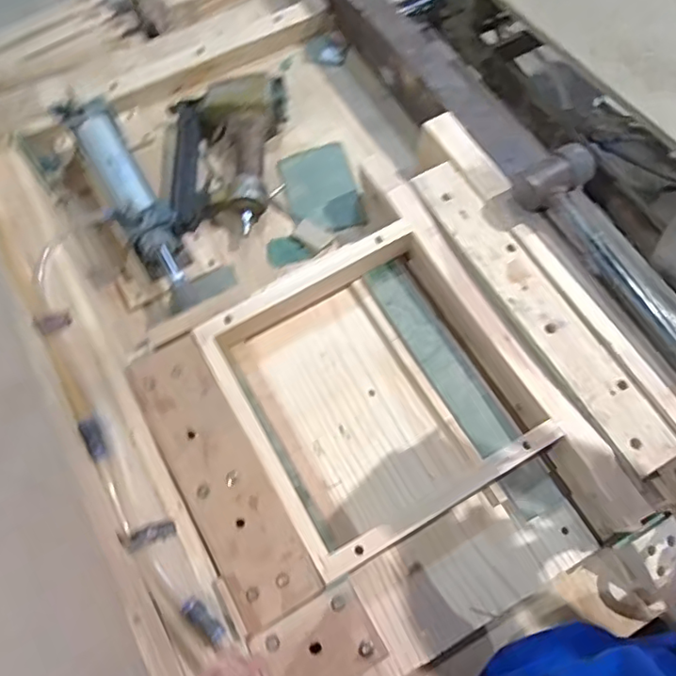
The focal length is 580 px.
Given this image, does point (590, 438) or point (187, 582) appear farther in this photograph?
point (590, 438)

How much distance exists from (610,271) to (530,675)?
39.0 centimetres

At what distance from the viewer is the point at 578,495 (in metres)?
0.611

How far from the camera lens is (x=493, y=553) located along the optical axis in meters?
0.581

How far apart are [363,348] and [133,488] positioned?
0.939ft

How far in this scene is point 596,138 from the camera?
0.800 meters

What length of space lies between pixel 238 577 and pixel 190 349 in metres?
0.229

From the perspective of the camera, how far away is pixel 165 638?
47.7 cm

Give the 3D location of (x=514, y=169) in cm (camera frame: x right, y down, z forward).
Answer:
(21.5, -20.6, 71.1)

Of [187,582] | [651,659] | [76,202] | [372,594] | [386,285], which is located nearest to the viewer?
[651,659]

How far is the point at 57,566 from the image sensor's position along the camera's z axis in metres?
0.437

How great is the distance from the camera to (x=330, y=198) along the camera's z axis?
760mm

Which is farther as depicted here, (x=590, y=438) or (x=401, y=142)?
(x=401, y=142)

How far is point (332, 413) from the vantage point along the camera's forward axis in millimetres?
632

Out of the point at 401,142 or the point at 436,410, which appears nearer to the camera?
the point at 436,410

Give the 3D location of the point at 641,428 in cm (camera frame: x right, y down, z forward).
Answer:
(29.6, 8.9, 57.1)

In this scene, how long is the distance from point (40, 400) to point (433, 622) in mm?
421

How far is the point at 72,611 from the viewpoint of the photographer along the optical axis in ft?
1.402

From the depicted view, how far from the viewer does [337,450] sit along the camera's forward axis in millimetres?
616

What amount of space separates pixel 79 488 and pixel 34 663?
13.0cm

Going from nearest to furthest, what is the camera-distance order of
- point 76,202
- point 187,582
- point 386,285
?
point 187,582
point 386,285
point 76,202

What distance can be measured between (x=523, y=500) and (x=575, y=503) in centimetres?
6.8

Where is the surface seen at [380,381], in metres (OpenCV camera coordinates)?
(0.048, 0.049, 0.645)
